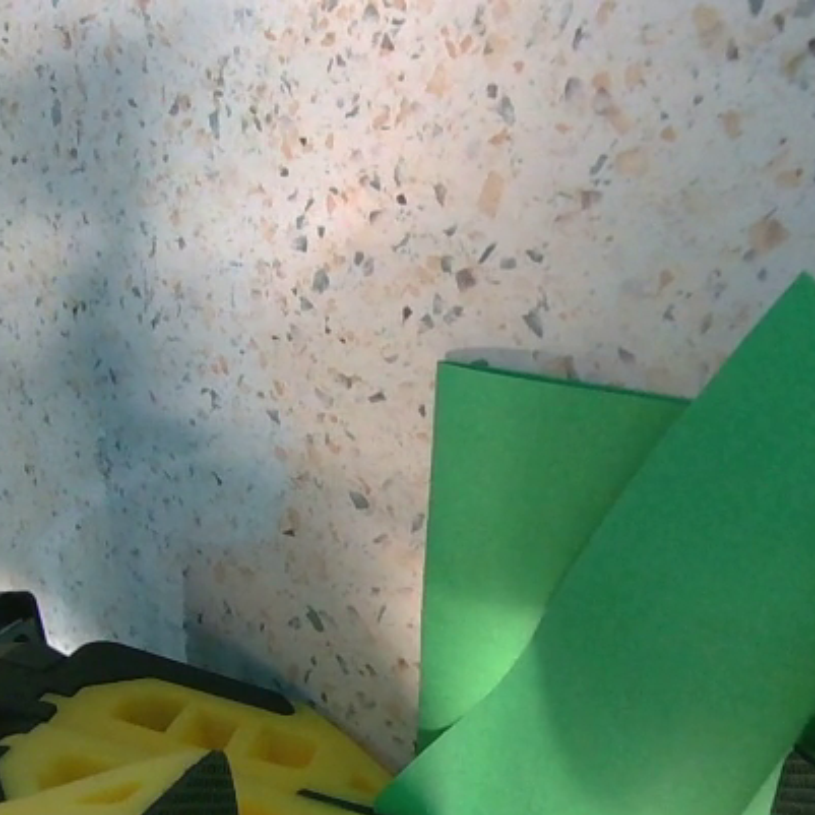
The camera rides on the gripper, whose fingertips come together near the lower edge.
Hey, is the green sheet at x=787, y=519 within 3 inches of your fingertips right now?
Yep
